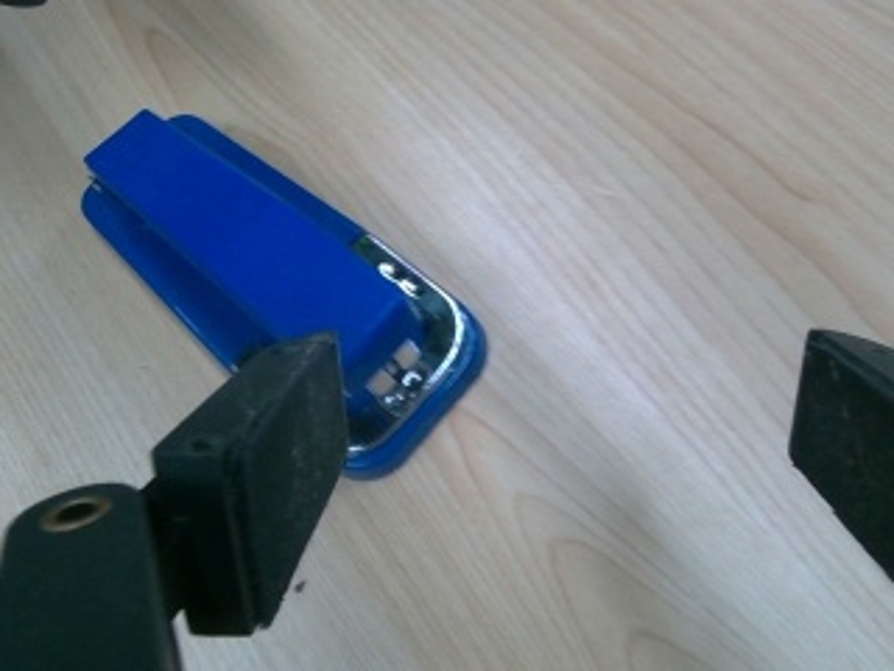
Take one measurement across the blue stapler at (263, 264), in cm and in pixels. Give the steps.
Actual size ≈ 12.0 cm
Endpoints: (115, 134), (436, 417)
Apparent size = √((436 − 115)² + (417 − 134)²) = 428 px
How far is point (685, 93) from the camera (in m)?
0.209
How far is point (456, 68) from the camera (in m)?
0.216
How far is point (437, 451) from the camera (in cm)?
17.0
